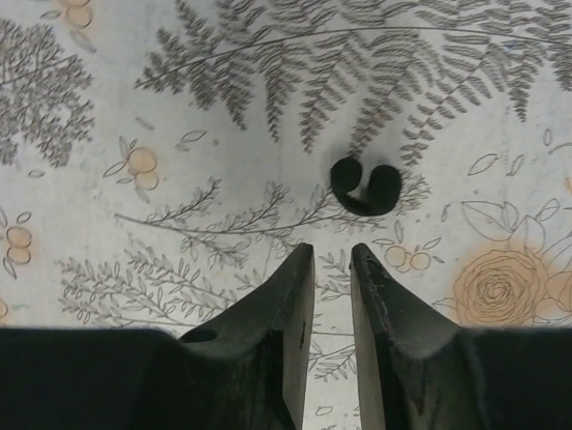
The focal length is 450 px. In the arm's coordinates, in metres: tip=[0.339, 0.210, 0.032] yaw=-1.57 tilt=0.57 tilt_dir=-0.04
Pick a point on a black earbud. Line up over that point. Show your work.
Black earbud: pixel (385, 190)
Spot straight below the gripper: (330, 223)
Error right in the picture ≈ 0.021 m
Error up in the picture ≈ 0.014 m
Picture right, in the arm's axes = (cos(yaw), sin(yaw)) = (cos(-1.57), sin(-1.57)) = (0.001, -1.000)
Picture up, in the arm's axes = (-sin(yaw), cos(yaw)) = (1.000, 0.001)
Move = error right × picture right + error up × picture up = 0.021 × (0.001, -1.000) + 0.014 × (1.000, 0.001) = (0.014, -0.021) m
New position = tip + move = (0.339, 0.210) + (0.014, -0.021) = (0.353, 0.189) m
Distance to move = √(0.014² + (-0.021)²) = 0.025 m
Lined up to begin with (within 0.02 m)? 0.025 ≥ 0.02, so no
